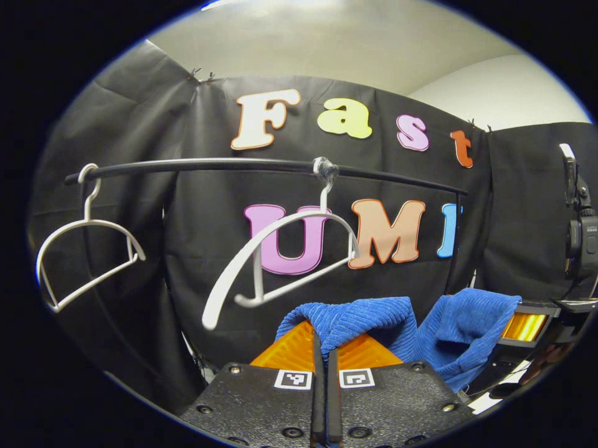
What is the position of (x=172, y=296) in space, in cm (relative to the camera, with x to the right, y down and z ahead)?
(-51.3, 31.7, 62.8)

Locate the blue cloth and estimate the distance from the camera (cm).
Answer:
(361, 321), 10.3 cm

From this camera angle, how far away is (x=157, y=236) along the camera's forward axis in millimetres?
576

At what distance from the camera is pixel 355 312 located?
0.110 m

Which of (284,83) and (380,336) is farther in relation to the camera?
(284,83)

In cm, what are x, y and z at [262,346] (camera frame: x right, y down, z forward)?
(-17.3, 58.2, 68.2)

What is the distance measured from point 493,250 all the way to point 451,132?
2.413 feet

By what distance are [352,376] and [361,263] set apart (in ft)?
2.223

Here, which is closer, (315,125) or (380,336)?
(380,336)

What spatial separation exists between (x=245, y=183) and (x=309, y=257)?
0.373 metres

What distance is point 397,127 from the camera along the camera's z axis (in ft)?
2.302

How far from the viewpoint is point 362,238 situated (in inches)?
27.16

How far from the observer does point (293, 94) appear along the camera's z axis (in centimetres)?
65.9

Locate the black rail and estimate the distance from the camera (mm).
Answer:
[205,166], 222 mm

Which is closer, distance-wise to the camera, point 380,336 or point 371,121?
point 380,336

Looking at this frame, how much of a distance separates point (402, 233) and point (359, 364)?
734 mm

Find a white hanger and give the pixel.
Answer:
(88, 249)

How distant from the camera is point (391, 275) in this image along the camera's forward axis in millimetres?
719

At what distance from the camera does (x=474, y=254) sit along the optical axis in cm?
68.3

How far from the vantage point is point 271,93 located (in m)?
0.652
